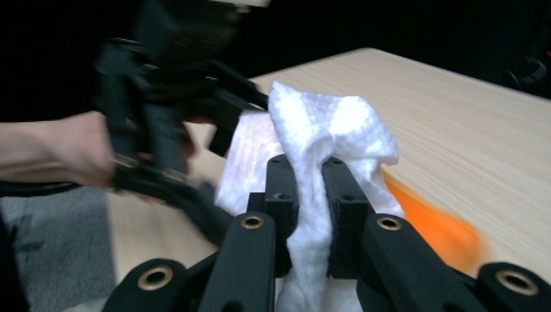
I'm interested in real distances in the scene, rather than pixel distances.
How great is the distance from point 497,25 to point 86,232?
6.681 ft

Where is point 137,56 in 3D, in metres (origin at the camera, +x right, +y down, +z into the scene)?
(-0.072, -0.053, 0.147)

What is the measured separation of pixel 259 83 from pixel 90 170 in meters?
0.378

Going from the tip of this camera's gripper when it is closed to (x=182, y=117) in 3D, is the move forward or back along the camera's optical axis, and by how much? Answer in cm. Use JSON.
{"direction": "forward", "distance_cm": 5.9}

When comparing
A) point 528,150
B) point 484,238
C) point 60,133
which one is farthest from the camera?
point 528,150

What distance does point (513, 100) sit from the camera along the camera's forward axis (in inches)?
16.92

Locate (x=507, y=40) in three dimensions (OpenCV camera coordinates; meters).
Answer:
(1.094, -0.545, 1.315)

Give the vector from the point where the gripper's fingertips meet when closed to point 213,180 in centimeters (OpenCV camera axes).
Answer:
(-7.8, 1.8, 21.1)

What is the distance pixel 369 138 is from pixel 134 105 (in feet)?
0.379

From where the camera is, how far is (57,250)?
1094mm

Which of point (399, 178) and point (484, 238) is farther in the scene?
point (399, 178)

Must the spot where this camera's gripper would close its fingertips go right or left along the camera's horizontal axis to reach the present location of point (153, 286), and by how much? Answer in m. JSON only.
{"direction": "left", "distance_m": 0.032}

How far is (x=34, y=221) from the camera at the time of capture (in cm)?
121.9

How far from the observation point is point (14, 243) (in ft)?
3.693

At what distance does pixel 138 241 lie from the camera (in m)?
0.261

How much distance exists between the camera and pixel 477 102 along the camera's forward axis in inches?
16.98

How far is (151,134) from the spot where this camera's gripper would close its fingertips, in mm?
81

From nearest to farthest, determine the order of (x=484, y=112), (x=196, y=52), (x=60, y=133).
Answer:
(x=196, y=52), (x=60, y=133), (x=484, y=112)

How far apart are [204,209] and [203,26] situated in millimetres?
97

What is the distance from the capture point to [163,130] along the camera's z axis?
0.469ft

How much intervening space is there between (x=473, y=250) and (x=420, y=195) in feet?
0.219

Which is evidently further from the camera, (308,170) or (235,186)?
(235,186)

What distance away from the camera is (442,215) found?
0.862 feet

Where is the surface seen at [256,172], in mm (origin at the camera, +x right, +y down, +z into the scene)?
(-7, 6, 118)

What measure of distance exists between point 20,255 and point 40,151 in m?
1.240

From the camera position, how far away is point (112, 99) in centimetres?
13.6

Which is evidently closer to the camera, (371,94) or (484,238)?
(484,238)
